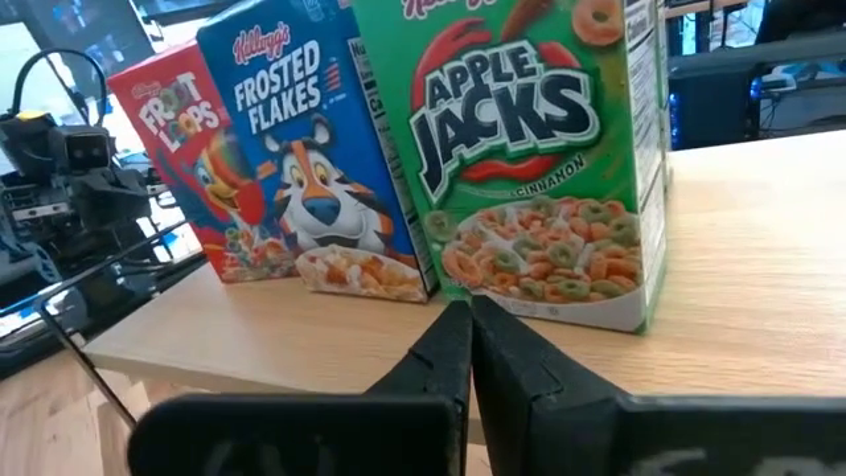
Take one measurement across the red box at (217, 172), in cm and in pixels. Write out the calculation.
Real span ≈ 12.0 cm
Edge pixels: (151, 58), (278, 276)
Span in pixels = √((278 − 151)² + (276 − 58)²) = 252 px
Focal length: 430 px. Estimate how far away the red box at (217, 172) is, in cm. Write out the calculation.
Distance from the camera = focal length × real span ÷ span in pixels = 430 × 12.0 ÷ 252 = 20.5 cm
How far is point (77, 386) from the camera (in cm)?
48.8
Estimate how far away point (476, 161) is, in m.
0.128
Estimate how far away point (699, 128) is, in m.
2.509
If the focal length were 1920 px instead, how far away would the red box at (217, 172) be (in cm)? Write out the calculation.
Distance from the camera = focal length × real span ÷ span in pixels = 1920 × 12.0 ÷ 252 = 91.4 cm
